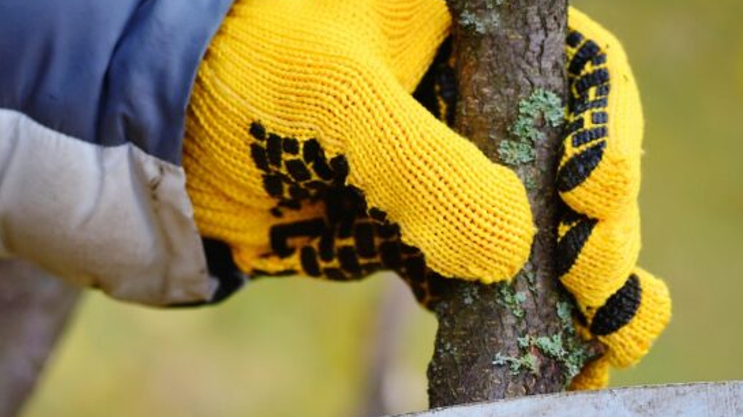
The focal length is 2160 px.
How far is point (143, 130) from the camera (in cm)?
58.5
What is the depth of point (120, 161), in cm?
59.2
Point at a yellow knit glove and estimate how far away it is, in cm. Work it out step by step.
Position in the image: (397, 164)
Opposite edges: (196, 83), (665, 289)
Size in the image = sqrt((665 - 196)^2 + (289 - 83)^2) = 512 px
Real size ≈ 13.7 cm
Distance from the camera = focal length * real size / size in the image = 2160 * 13.7 / 512 = 57.8 cm
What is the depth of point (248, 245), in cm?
61.8
